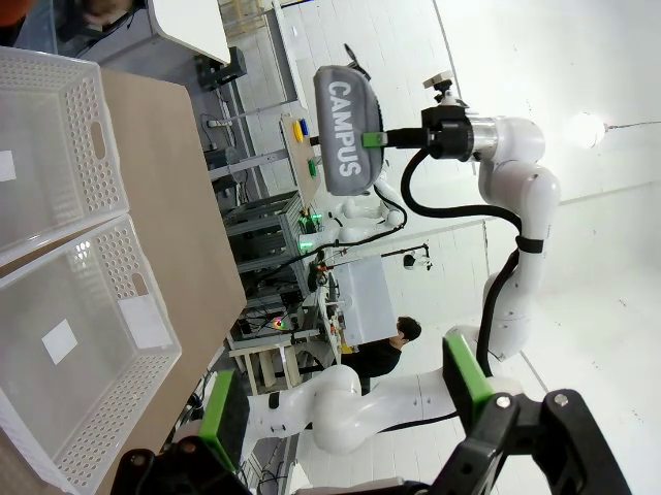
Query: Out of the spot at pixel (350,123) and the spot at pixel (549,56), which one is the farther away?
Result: The spot at pixel (549,56).
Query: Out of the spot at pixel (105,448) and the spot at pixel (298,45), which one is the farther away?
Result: The spot at pixel (298,45).
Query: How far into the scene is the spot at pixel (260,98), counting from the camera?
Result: 3.58 meters.
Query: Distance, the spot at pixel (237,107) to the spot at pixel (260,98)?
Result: 0.26 meters.
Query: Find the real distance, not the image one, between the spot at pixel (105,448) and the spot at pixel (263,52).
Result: 3.84 meters.
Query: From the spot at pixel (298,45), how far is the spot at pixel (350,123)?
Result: 3.45 meters.
